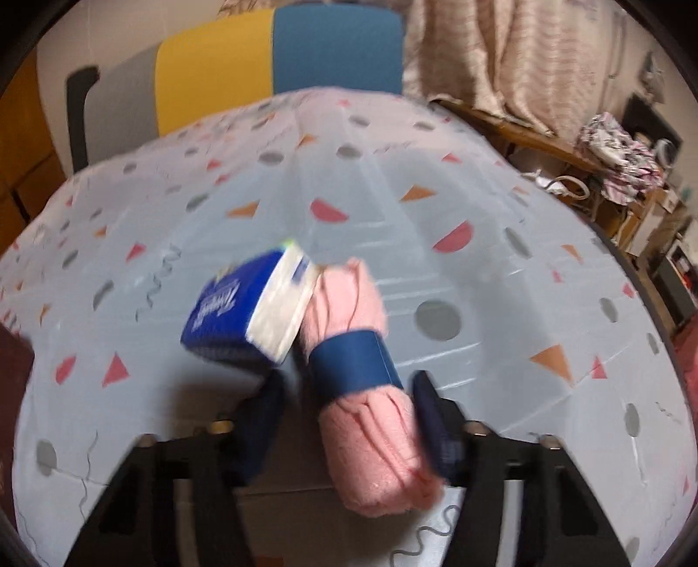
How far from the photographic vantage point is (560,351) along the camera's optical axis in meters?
0.12

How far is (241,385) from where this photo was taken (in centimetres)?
13.5

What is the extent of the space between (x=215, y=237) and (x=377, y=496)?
0.21 meters

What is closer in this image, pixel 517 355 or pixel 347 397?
pixel 347 397

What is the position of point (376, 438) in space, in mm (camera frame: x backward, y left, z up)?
(-85, -10, -46)

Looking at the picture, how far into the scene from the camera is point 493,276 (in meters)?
0.16

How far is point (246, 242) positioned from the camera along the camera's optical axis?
0.20 meters

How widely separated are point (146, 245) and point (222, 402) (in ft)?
0.60

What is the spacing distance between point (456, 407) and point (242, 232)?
0.20 meters

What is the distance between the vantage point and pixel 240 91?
52.5cm

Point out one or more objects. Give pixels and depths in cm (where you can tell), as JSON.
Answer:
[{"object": "blue tissue pack", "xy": [231, 314], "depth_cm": 10.0}, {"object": "blue paper band", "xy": [353, 362]}, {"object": "pink yarn roll", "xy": [371, 445], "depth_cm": 8.5}]

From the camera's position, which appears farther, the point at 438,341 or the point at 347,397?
the point at 438,341

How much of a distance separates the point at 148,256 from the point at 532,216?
0.41 metres

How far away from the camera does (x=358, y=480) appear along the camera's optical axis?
7.8 centimetres

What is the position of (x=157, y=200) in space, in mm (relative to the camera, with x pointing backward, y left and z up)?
(-259, 239, 131)

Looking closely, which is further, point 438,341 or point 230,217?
point 230,217

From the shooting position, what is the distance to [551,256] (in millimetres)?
204

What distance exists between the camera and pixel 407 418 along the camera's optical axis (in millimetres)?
92
